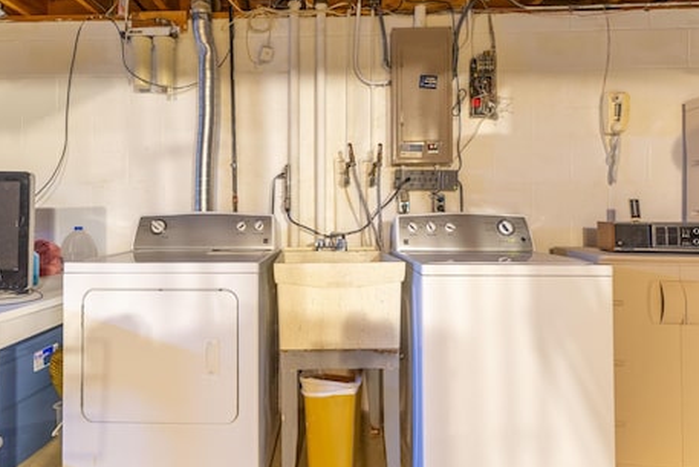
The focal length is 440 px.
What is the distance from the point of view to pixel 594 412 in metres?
1.71

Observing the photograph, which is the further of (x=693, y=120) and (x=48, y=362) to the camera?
(x=693, y=120)

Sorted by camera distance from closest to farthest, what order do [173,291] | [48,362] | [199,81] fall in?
1. [173,291]
2. [48,362]
3. [199,81]

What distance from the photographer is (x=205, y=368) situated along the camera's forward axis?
162cm

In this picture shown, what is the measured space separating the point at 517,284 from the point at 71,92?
8.38 feet

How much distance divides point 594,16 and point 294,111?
177cm

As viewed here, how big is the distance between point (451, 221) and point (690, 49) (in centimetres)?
169

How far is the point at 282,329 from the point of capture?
1.71 metres

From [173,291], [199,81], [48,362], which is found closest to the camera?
[173,291]

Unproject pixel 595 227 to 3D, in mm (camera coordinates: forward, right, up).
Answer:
(2594, 1351, 41)

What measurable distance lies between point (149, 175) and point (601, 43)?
268 cm

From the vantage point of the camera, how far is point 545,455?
1.70 meters

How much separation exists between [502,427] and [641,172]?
5.72ft

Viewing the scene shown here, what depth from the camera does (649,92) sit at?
259cm

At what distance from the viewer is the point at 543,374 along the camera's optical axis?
168 centimetres

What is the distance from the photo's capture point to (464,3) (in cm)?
252

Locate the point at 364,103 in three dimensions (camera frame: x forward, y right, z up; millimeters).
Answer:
(2502, 80, 740)

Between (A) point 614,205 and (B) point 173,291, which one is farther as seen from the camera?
(A) point 614,205

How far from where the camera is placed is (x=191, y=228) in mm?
2204

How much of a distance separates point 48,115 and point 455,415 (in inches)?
103

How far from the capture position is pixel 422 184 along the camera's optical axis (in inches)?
97.8

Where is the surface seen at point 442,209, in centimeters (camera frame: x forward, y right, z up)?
(246, 50, 14)
